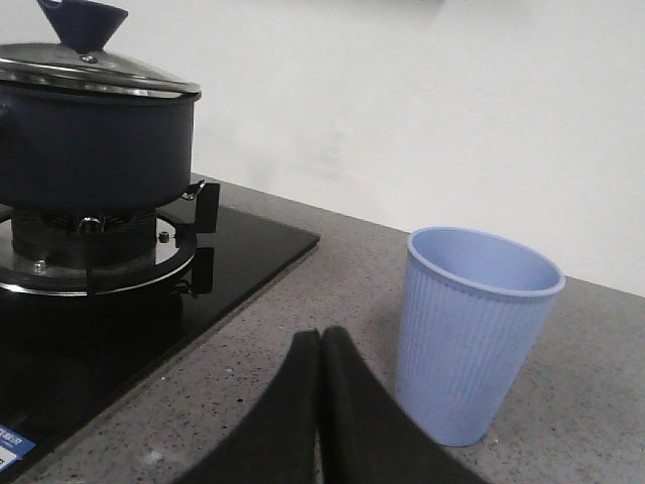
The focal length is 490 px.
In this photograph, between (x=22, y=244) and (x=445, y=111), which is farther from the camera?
(x=445, y=111)

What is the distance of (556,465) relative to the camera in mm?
284

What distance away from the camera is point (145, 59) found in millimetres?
678

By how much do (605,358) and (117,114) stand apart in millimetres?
410

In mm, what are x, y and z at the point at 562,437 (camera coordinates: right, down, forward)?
(146, 127, 307)

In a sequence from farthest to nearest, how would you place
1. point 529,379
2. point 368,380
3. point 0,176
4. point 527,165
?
point 527,165 > point 529,379 > point 0,176 > point 368,380

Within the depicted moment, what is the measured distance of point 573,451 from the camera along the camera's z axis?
29.6 cm

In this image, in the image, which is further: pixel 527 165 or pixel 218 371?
pixel 527 165

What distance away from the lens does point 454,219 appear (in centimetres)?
58.0

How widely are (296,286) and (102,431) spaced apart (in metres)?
0.21

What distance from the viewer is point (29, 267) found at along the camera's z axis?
367 millimetres

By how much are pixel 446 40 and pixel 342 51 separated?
0.393 feet

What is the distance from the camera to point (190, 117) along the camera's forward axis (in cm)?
39.5

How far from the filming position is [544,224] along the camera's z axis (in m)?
0.54

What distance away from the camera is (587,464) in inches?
11.31

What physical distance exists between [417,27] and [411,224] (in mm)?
223

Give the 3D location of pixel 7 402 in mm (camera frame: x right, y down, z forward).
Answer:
(-168, 90, 262)

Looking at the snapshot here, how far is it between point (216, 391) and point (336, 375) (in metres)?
0.23

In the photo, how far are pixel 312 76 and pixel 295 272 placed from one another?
262 mm

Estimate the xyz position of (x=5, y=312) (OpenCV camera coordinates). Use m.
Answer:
(-0.215, 0.054, 0.333)

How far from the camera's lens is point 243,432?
2.72 inches

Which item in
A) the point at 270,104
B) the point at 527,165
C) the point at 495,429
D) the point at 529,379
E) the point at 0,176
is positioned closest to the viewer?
the point at 495,429

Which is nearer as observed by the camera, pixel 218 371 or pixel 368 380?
pixel 368 380
